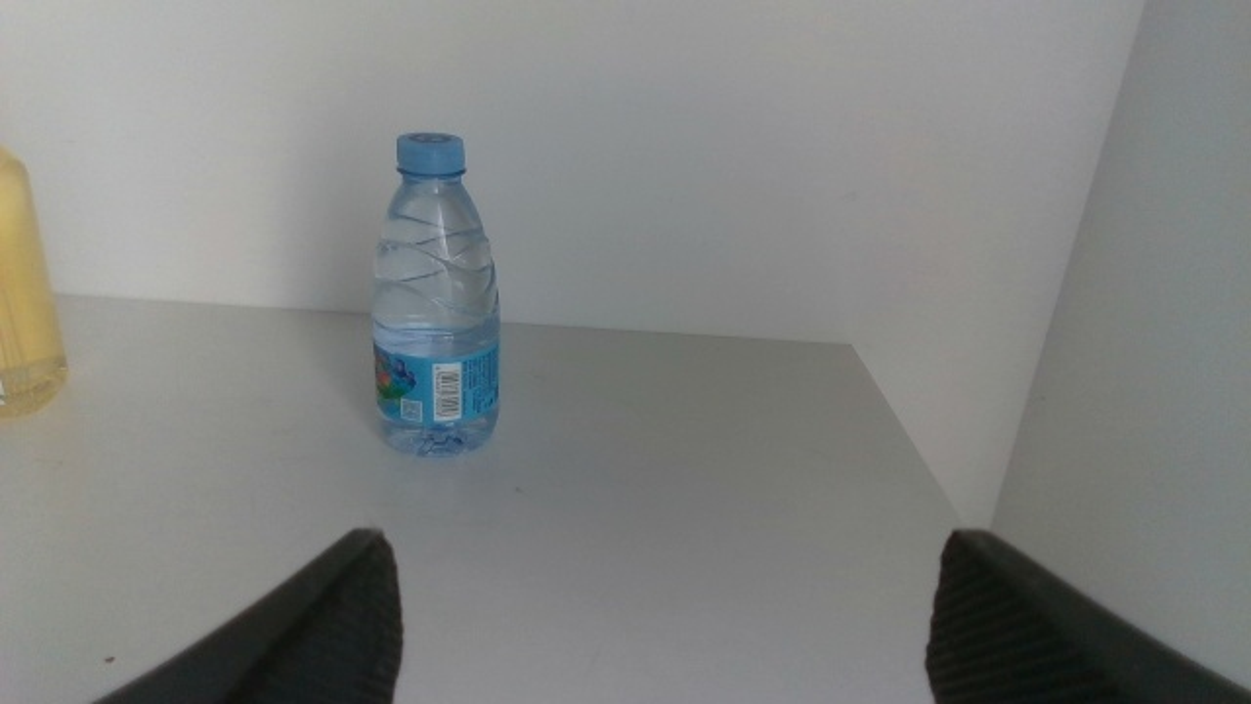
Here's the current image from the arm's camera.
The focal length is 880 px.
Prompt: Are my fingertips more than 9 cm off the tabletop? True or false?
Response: true

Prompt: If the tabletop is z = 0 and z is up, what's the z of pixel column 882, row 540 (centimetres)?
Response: 0.0

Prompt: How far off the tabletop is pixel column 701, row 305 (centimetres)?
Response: 2.5

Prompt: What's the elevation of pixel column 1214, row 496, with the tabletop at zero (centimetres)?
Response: 1.8

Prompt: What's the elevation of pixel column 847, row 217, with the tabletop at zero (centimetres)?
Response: 10.4

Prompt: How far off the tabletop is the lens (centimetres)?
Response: 26.1

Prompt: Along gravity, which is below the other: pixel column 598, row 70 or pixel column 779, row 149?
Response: pixel column 779, row 149

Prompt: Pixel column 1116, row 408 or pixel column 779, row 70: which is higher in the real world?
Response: pixel column 779, row 70

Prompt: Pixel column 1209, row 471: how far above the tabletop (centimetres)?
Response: 2.8

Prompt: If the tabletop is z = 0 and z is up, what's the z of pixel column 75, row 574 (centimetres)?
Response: 0.0

